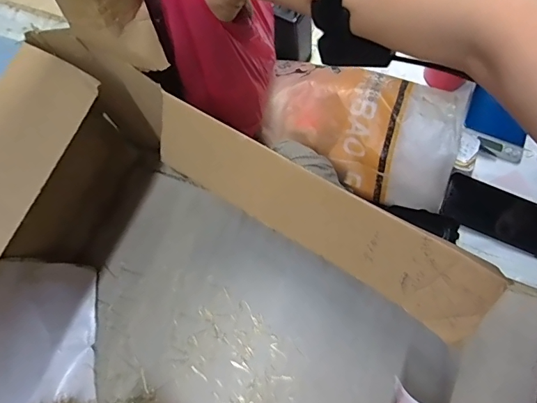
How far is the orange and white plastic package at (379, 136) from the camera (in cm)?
57.5
